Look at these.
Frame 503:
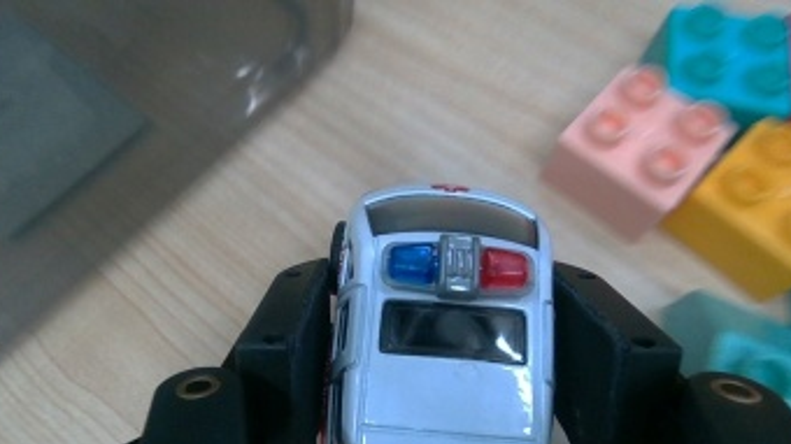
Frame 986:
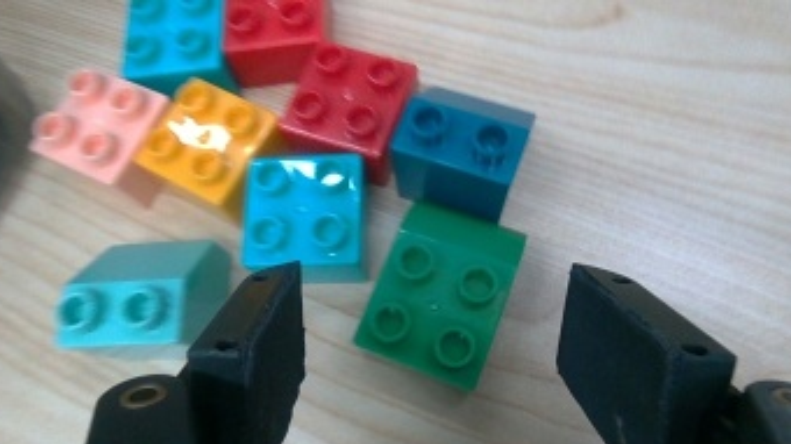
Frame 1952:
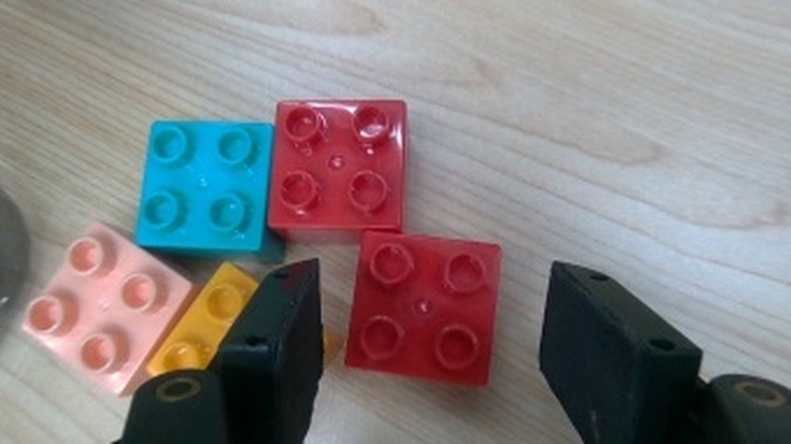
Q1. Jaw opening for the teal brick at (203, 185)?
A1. 1.2 in or so.

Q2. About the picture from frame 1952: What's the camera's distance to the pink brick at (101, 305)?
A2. 4.7 in from the camera.

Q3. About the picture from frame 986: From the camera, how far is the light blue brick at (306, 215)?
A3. Estimated at 5.3 in.

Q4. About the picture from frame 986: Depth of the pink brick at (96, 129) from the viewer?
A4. I'd say 5.7 in.

